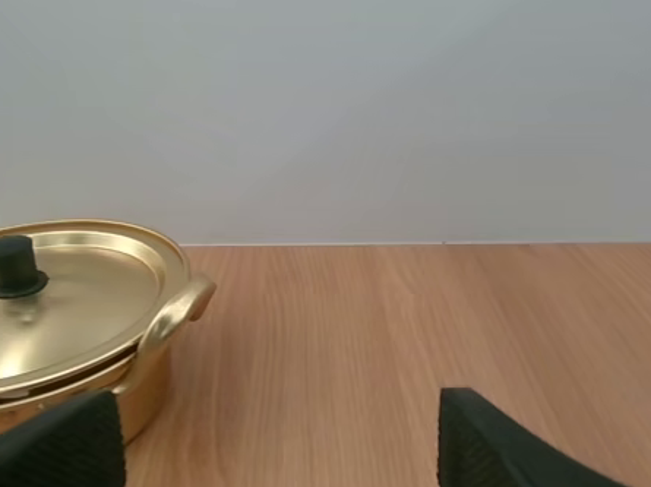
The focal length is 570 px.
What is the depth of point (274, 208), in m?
0.496
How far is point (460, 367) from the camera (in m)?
0.364
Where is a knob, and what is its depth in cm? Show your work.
Location: (13, 266)
Opposite edges: (9, 235), (20, 297)
Apparent span = √((20 − 9)² + (297 − 235)²) = 63 px
Actual span ≈ 3.3 cm
Distance = focal length × actual span / apparent span = 570 × 3.3 / 63 = 29.9 cm
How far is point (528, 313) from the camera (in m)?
0.414
